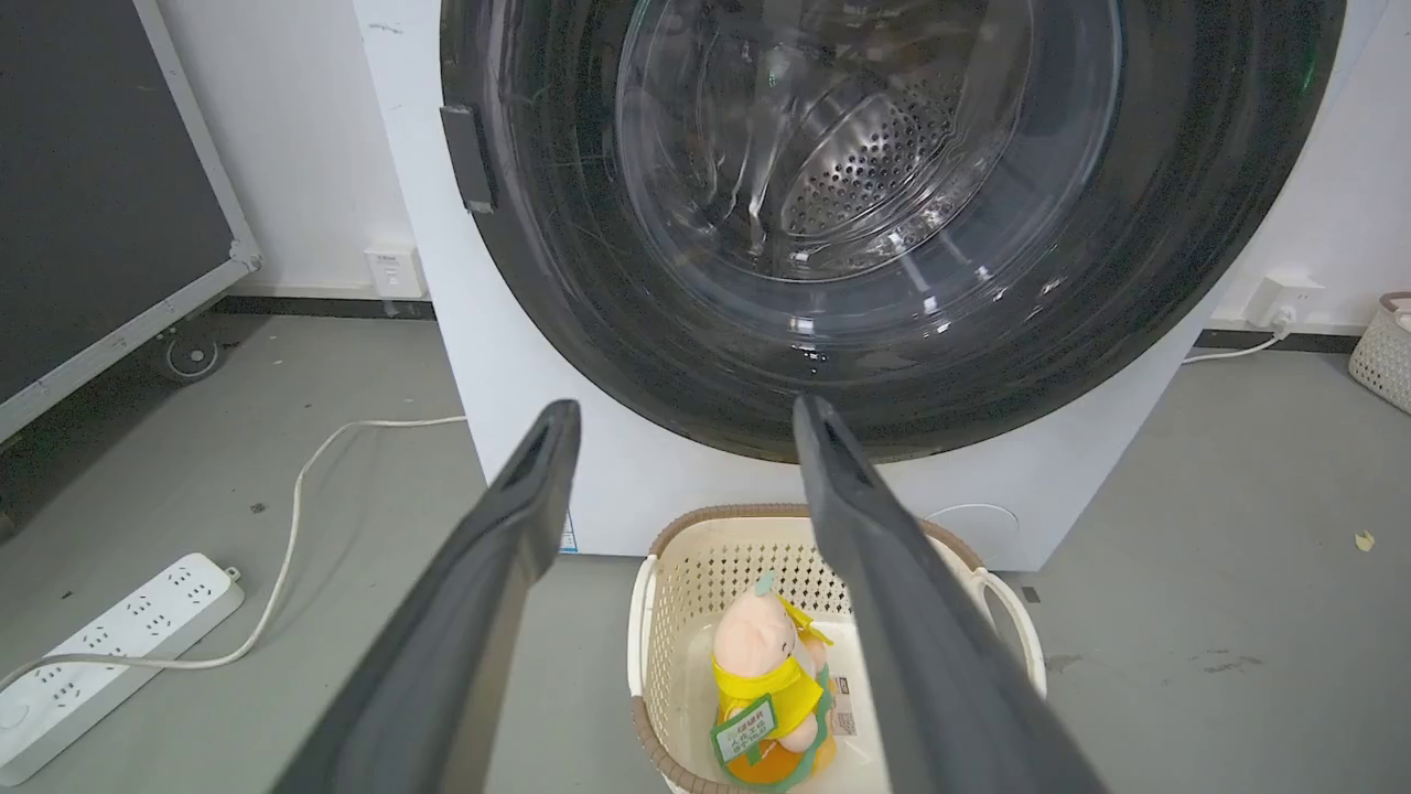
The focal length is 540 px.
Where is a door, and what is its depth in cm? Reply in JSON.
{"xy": [573, 277], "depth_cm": 35.9}
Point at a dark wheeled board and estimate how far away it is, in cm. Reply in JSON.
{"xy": [100, 199], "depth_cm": 68.3}
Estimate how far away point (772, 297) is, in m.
0.430
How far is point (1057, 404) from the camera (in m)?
0.387
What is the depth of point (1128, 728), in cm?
49.2
